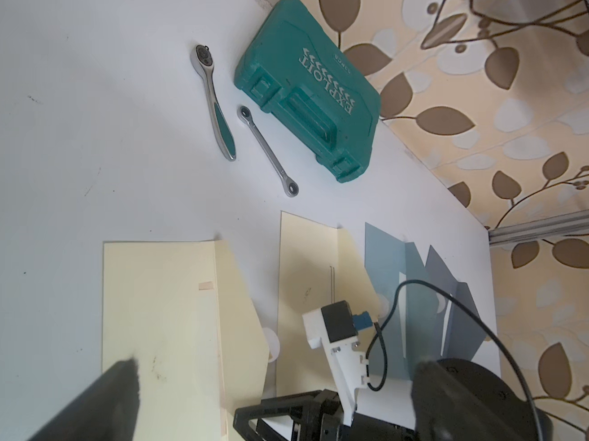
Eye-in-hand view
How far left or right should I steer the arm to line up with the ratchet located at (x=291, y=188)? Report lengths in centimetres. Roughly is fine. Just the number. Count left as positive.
-2

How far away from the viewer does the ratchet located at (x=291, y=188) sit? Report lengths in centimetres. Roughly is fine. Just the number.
44

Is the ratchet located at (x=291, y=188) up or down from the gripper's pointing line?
down

